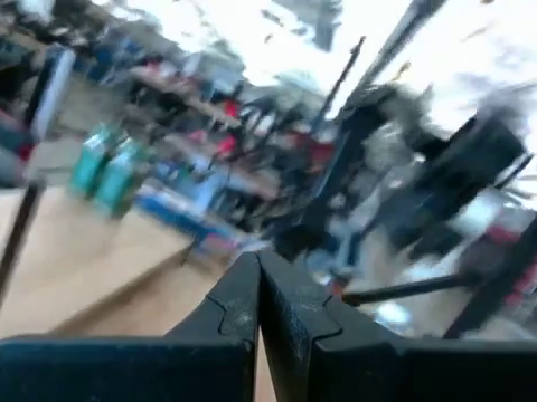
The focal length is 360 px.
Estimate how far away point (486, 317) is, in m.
0.67
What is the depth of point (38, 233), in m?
0.39
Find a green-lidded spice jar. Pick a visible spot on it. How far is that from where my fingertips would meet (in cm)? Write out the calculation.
Where the fingertips would meet: at (253, 268), depth ≈ 11.0 cm
Green-lidded spice jar: at (101, 143), depth ≈ 51.0 cm
Ahead = object depth - fingertip depth = 51.0 - 11.0 = 40.0 cm
Right of the fingertips ≈ -17.7 cm
Down from the fingertips ≈ -10.6 cm
Total distance = sqrt(ahead^2 + right^2 + down^2) = sqrt(40.0^2 + (-17.7)^2 + (-10.6)^2) = 45.0 cm
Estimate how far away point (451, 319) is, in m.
0.70
